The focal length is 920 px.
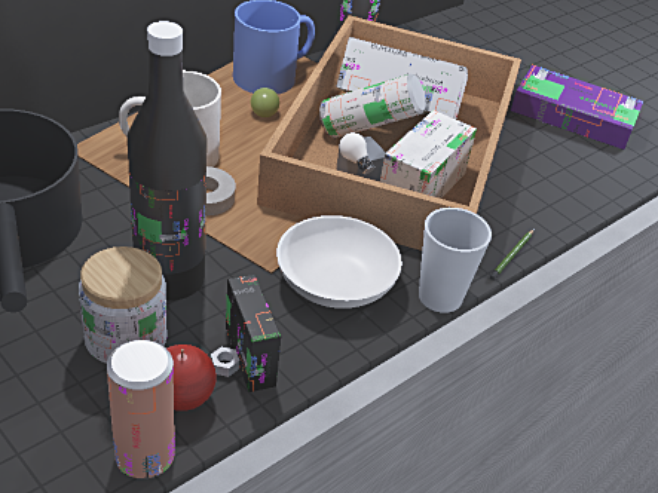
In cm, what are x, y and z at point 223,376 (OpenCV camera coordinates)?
(-10.6, 13.1, 92.5)

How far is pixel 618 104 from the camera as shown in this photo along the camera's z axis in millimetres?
1340

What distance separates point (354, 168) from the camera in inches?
45.07

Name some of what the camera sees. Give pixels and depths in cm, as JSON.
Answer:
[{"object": "box", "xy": [430, 156], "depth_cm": 111.5}, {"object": "jar", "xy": [122, 300], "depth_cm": 85.9}, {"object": "can", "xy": [141, 407], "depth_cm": 75.4}]

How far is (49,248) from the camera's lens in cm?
101.6

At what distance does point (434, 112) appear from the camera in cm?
119.0

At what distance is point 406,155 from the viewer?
3.647 feet

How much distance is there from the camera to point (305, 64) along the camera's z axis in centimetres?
138.9

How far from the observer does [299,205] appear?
111.1 centimetres

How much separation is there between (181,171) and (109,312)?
150mm

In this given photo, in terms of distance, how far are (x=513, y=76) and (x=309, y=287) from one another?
1.549 feet

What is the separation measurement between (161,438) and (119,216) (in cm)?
37.4

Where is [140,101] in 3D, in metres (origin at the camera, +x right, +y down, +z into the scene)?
(-0.227, -0.174, 1.123)

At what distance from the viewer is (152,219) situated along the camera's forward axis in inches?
36.32

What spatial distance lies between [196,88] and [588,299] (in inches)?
24.09
